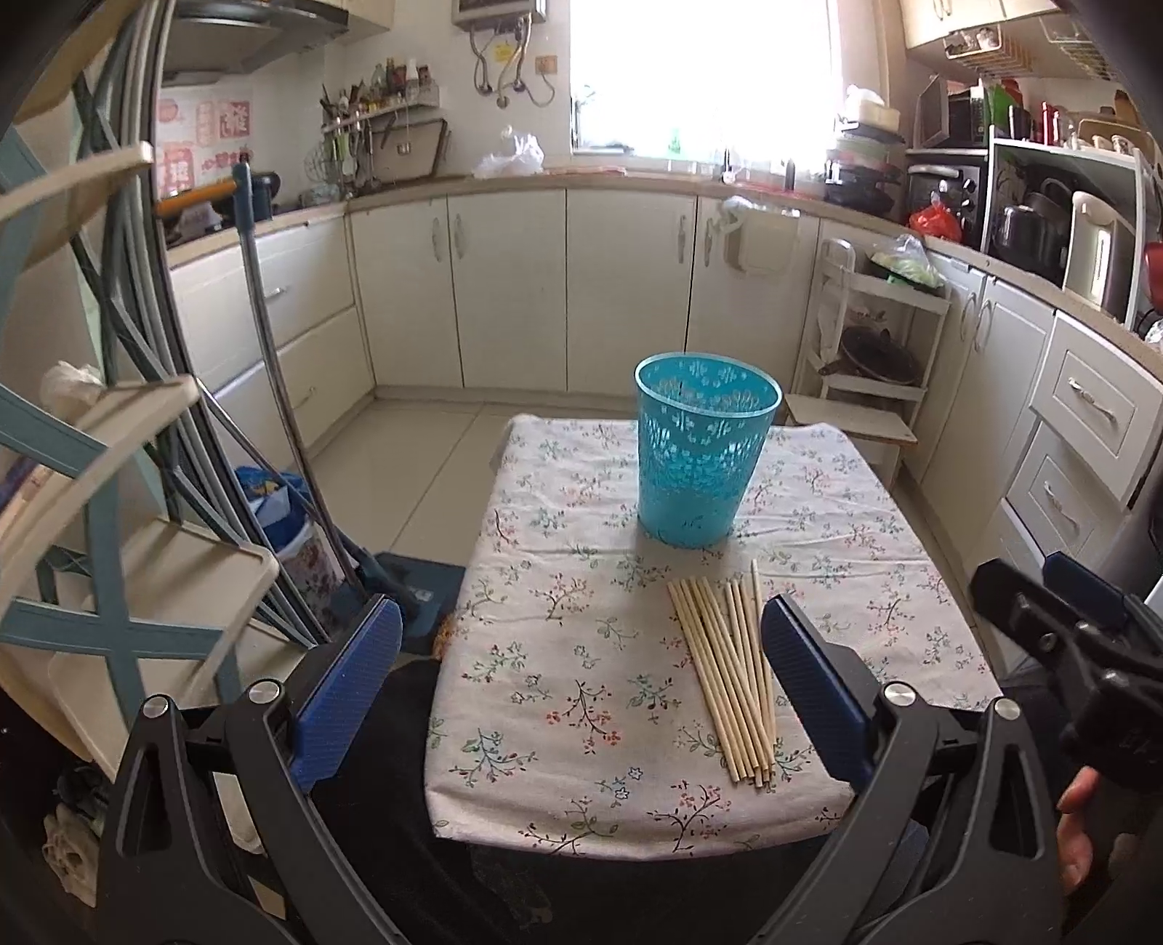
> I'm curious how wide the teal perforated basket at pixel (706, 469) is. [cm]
11.3 cm
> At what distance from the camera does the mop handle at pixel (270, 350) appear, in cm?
It's about 42.9 cm away.
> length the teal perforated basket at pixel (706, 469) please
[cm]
Somewhere around 19.6 cm.
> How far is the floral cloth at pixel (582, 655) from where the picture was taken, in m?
0.338 m.
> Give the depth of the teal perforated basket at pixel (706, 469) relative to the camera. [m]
0.374 m or so.
